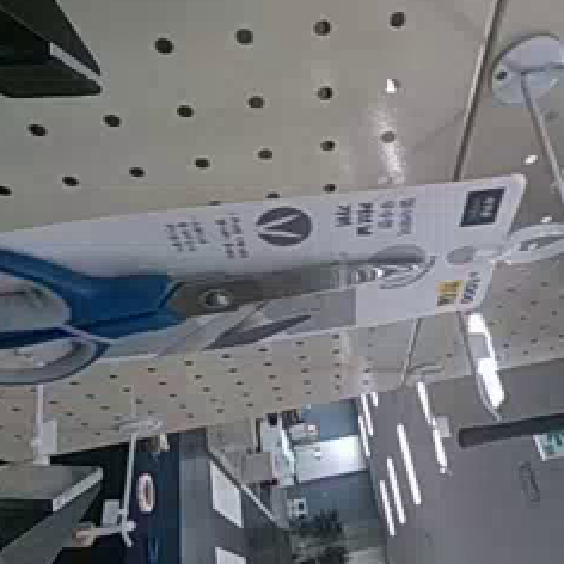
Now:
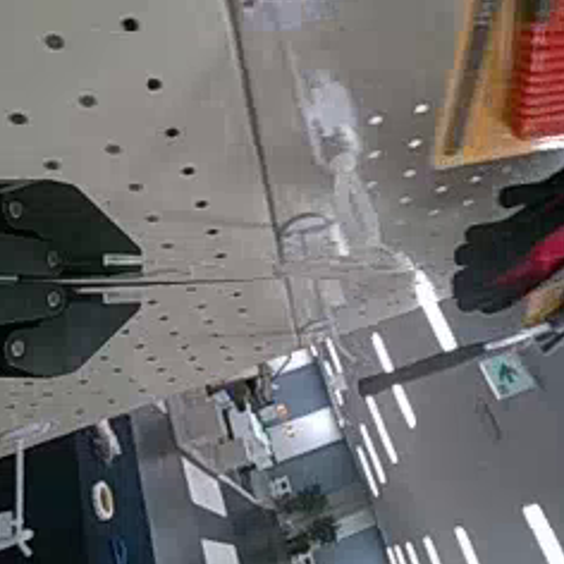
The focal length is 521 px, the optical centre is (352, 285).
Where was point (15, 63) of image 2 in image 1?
[290, 109]
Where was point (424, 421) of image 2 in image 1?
[458, 468]
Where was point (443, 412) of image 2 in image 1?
[479, 462]
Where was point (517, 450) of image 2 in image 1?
[554, 516]
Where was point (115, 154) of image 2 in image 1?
[331, 193]
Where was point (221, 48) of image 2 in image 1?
[460, 114]
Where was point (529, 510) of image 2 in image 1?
out of view
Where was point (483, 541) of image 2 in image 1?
out of view
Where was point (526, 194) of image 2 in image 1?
out of view
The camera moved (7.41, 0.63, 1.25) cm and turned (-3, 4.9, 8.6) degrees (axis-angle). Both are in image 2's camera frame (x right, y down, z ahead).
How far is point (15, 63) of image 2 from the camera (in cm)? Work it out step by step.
Same point in image 1: (290, 109)
Lens distortion: small
Without the rotation = (290, 109) rotated by (3, -4.9, -8.6) degrees = (214, 90)
Parallax in x = 214 - 15 = 199 px
Pixels from centre = 214 - 352 = -138 px
Depth = (focal length · move right - pixels from centre · move ahead) / parallax = (521 · 7.41 - (-138) · 1.25) / 199 = (3860.61 - (-172.5)) / 199 = 4033.11 / 199 = 20.3 cm
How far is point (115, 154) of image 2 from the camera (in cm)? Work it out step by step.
Same point in image 1: (331, 193)
Lens distortion: small
Without the rotation = (331, 193) rotated by (3, -4.9, -8.6) degrees = (270, 171)
Parallax in x = 270 - 115 = 155 px
Pixels from centre = 270 - 352 = -82 px
Depth = (focal length · move right - pixels from centre · move ahead) / parallax = (521 · 7.41 - (-82) · 1.25) / 155 = (3860.61 - (-102.5)) / 155 = 3963.11 / 155 = 25.6 cm
